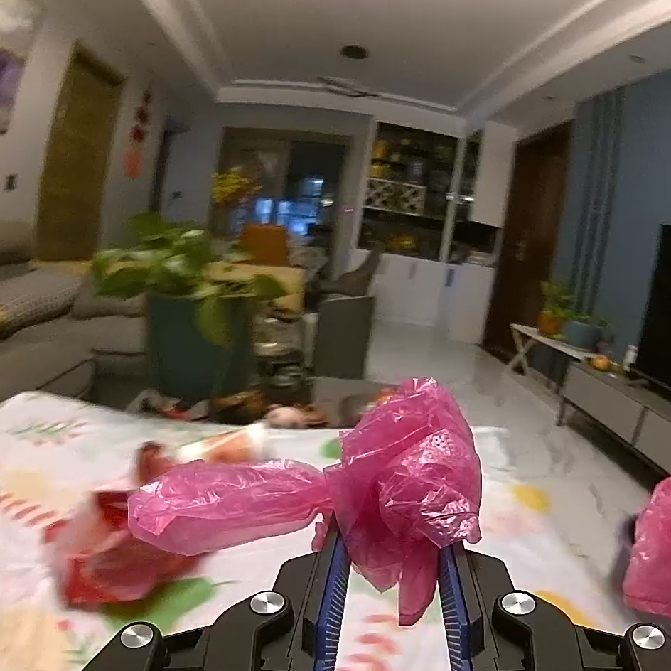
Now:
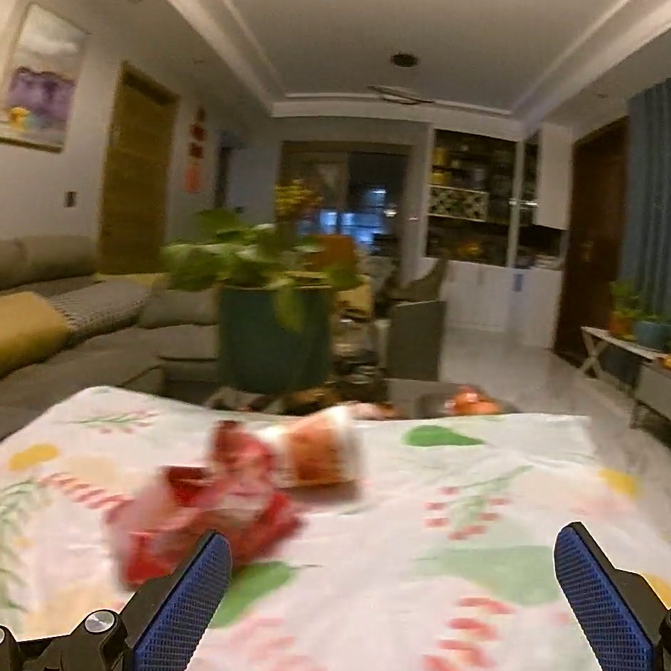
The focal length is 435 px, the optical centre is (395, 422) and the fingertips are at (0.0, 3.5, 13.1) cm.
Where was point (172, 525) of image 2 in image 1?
[103, 547]
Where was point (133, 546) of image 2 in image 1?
[69, 568]
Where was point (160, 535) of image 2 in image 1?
[93, 556]
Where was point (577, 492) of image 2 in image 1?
[487, 509]
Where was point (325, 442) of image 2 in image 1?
[242, 460]
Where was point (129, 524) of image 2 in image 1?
[64, 545]
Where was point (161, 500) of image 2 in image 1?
[92, 524]
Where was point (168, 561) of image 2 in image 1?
[100, 582]
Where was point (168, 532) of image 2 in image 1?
[100, 553]
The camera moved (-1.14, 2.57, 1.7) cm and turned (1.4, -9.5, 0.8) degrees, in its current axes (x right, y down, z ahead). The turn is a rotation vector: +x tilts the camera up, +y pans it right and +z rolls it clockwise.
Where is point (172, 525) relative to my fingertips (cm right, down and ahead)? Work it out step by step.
In image 1: (103, 547)
Lens distortion: too large to triangulate
Estimated depth: about 22.8 cm
Right of the camera: about -13.2 cm
Down from the camera: about 6.1 cm
Offset = (right, down, depth) - fingertips = (-13.2, 6.1, 22.8) - (0.0, 3.5, 13.1) = (-13.2, 2.6, 9.7) cm
Is that point where the fingertips would close? no
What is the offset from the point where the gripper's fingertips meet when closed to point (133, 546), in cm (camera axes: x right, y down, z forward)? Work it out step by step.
In image 1: (69, 568)
Lens distortion: too large to triangulate
Estimated depth: about 21.7 cm
Right of the camera: about -15.6 cm
Down from the camera: about 7.4 cm
Offset = (right, down, depth) - fingertips = (-15.6, 7.4, 21.7) - (0.0, 3.5, 13.1) = (-15.6, 3.9, 8.6) cm
Is that point where the fingertips would close? no
